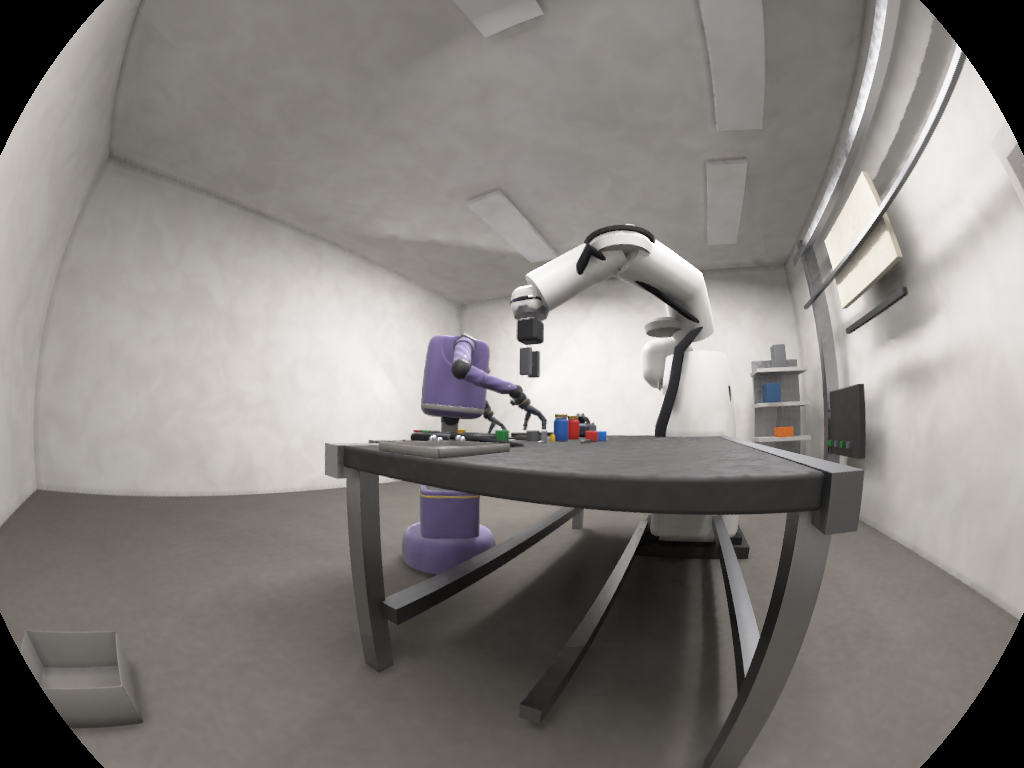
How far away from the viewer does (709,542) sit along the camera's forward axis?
175.9 cm

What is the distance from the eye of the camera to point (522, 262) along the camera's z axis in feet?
13.890

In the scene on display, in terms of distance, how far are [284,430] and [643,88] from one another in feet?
14.237

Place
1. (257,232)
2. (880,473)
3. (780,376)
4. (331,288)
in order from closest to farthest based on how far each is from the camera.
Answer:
(880,473), (257,232), (780,376), (331,288)

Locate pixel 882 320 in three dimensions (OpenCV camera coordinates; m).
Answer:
(2.677, -0.459, 1.340)

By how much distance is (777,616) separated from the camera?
0.344 metres

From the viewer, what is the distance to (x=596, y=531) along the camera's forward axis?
2466 millimetres

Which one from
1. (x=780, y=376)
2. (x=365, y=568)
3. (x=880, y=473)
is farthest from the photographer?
(x=780, y=376)

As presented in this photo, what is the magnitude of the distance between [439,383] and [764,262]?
439.8 centimetres

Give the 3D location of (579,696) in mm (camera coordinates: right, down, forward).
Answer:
(206, 952, 702)

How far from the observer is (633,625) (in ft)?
3.589

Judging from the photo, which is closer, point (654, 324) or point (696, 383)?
point (696, 383)

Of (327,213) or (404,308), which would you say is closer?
(327,213)

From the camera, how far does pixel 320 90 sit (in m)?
1.391

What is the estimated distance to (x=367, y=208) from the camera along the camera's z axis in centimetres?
291.1

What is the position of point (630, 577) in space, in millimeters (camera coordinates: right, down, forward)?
(654, 1069, 1577)

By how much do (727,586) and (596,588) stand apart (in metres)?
0.752

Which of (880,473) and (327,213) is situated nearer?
(880,473)

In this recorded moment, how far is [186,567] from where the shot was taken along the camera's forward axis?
96.0 cm

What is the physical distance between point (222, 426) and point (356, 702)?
9.755 feet

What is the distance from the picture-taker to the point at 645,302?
14.191 feet

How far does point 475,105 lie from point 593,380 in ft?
11.980

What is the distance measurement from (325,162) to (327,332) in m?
1.989
